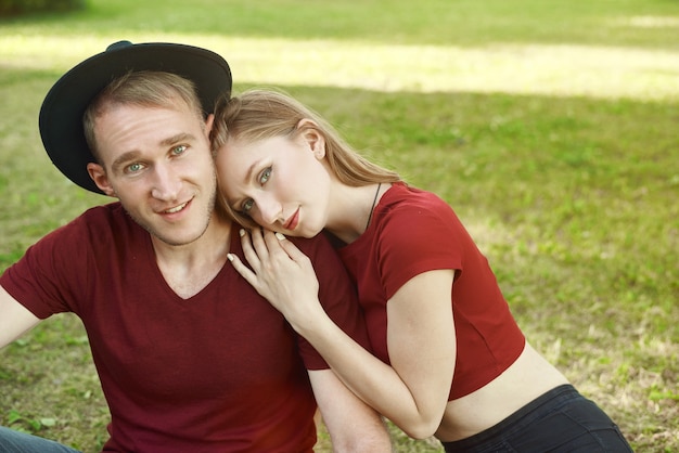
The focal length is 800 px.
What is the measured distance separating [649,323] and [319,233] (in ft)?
9.47

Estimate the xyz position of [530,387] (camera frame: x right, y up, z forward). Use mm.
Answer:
(683, -575, 2844)

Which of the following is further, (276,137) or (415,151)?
(415,151)

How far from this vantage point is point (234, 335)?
8.87 ft

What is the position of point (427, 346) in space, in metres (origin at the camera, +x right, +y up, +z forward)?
(0.28, -0.38, 2.55)

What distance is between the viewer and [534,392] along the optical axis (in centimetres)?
284

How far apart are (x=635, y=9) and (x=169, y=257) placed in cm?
2322

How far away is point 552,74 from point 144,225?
11.3 meters

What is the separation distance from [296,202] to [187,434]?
2.89 feet

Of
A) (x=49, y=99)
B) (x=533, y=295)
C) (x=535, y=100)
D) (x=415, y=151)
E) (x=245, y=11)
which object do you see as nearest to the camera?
(x=49, y=99)

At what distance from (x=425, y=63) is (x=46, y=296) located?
472 inches

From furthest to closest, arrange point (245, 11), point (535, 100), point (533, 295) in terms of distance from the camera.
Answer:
point (245, 11) > point (535, 100) > point (533, 295)

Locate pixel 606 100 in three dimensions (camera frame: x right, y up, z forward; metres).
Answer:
(3.62, 1.71, 10.79)

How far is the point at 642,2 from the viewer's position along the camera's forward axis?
82.6 ft

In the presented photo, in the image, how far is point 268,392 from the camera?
276 cm

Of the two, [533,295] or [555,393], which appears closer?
[555,393]

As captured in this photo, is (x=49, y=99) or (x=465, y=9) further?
(x=465, y=9)

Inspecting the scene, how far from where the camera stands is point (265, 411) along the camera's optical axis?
9.11 feet

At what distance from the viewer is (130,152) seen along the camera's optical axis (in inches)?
101

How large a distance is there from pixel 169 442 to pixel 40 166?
6232 millimetres

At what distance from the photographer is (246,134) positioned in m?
2.73

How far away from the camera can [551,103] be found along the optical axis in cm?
1069

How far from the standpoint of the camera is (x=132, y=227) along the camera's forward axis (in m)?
2.89
